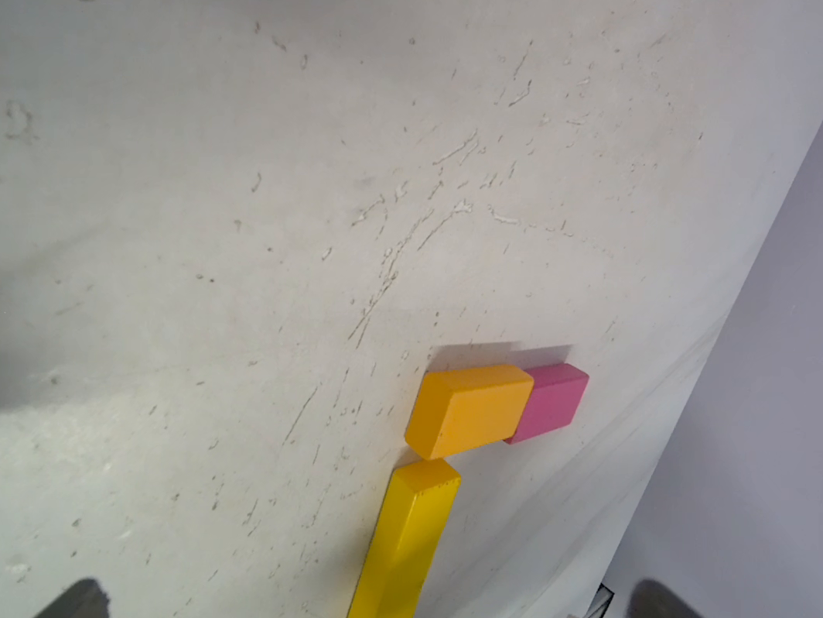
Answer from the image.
**Question:** In a straight line, how far is the long yellow block @ (402,565) from the fingertips? Give it in centimetres. Number only.
**Answer:** 13

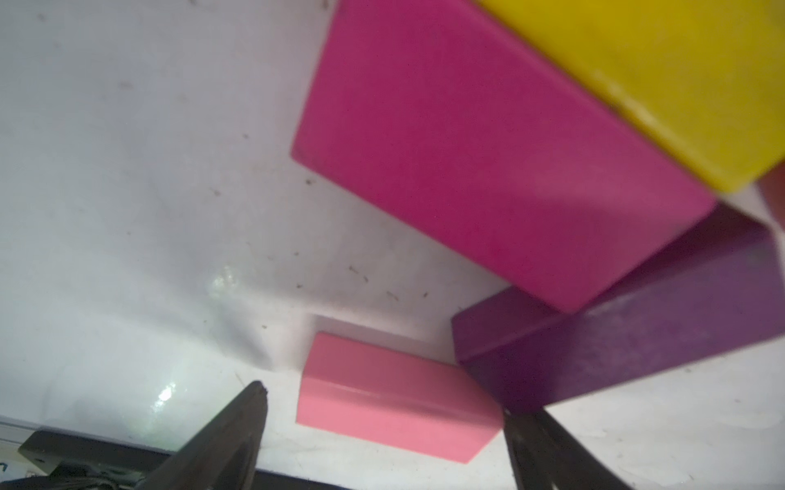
**Question:** In a straight line, how far is the magenta block @ (488,161) from the fingertips? Give it in centimetres. Number only.
**Answer:** 8

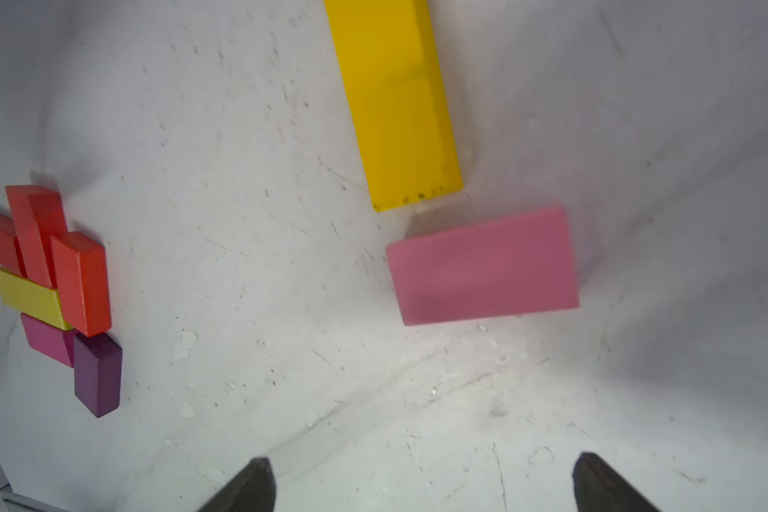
**Question:** In a straight line, how far is the long yellow block @ (395,91) from the fingertips? Give it in centimetres. Number only.
**Answer:** 11

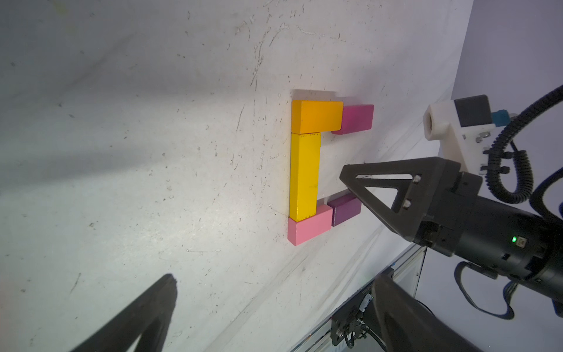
**Question:** In a straight line, how far is the pink block @ (309,227) from the fingertips? Give it in centimetres. Number only.
**Answer:** 14

